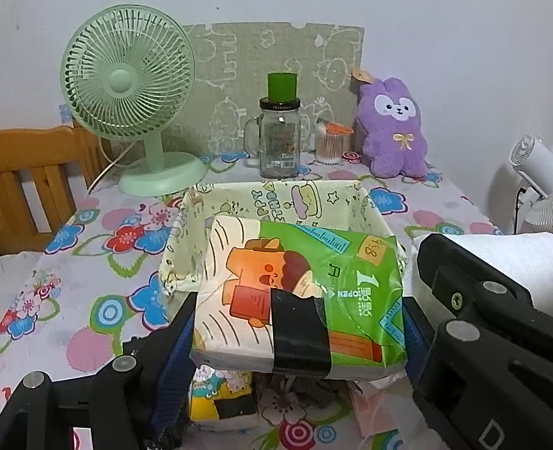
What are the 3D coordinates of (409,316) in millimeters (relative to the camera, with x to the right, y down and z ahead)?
(41, 29, 94)

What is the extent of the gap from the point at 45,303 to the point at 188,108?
0.482 metres

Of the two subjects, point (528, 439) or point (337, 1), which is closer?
point (528, 439)

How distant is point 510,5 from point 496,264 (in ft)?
2.865

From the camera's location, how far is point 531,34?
1.903ft

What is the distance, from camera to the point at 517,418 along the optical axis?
0.034m

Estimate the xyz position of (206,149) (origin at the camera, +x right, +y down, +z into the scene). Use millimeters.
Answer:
(-154, -164, 707)

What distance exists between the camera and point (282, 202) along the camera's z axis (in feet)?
1.220

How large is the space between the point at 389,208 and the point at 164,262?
375 millimetres

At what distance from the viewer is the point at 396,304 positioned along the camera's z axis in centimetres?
10.2

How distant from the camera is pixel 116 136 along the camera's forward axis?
1.551 ft

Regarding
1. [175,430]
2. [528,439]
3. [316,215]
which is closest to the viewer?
[528,439]

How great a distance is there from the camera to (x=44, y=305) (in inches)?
12.69

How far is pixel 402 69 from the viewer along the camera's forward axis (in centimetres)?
63.9

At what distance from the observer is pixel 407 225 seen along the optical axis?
463 millimetres

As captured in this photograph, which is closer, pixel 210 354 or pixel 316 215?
pixel 210 354

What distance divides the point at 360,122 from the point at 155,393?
2.099ft

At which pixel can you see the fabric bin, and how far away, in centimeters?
[280,202], 37.2 centimeters
